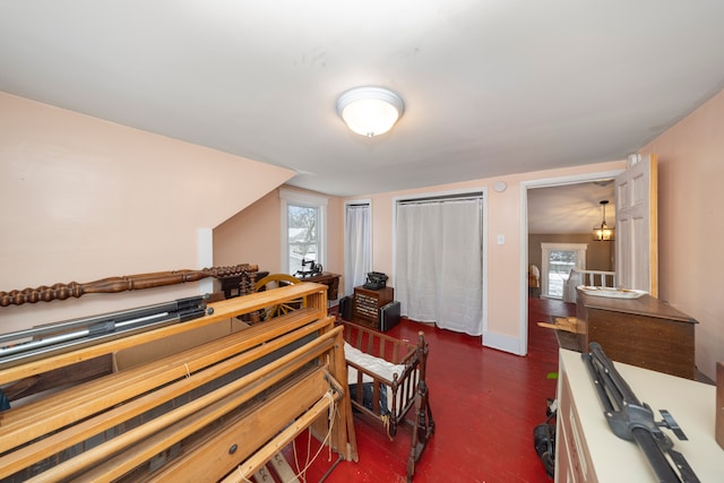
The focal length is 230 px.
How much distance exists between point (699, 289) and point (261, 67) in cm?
249

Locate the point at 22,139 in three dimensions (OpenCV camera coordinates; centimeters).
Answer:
(-176, -53, 120)

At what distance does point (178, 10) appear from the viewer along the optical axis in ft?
2.40

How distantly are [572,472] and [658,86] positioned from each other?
169 cm

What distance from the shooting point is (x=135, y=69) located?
99cm

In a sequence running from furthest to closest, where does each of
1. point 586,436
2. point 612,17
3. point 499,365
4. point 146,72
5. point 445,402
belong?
point 499,365, point 445,402, point 146,72, point 612,17, point 586,436

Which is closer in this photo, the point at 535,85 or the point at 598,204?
the point at 535,85

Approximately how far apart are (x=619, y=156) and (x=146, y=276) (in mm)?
3853

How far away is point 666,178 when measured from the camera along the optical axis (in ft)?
5.08

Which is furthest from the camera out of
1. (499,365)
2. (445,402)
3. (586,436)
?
(499,365)

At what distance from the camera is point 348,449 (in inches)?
54.7

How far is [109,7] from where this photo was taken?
2.36ft

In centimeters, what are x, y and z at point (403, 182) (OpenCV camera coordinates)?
(54, -78, 306)

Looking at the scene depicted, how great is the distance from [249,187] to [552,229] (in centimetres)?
688

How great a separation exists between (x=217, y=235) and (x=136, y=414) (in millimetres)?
2079

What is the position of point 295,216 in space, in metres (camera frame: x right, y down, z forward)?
(-1.00, -0.38, 3.52)

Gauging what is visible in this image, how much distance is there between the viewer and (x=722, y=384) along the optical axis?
21.9 inches

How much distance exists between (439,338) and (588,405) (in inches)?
98.5

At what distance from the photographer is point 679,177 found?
143 cm

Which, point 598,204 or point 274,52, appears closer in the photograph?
point 274,52

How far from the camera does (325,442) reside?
146 centimetres

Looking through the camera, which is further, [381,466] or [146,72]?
[381,466]

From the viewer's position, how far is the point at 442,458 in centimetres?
142
